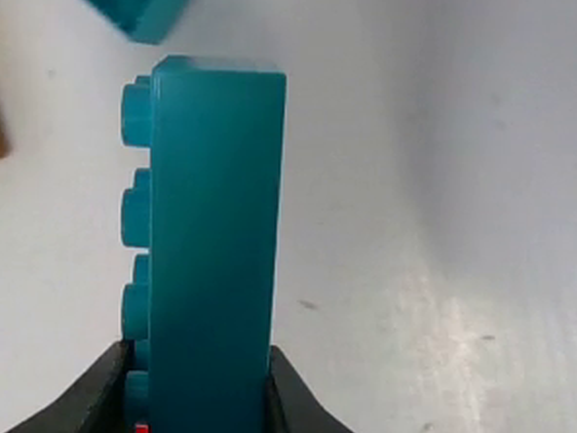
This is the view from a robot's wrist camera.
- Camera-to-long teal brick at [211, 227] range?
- ~11.3 centimetres.
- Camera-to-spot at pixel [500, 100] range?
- ~24.2 centimetres.
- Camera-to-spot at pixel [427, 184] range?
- ~25.3 centimetres.
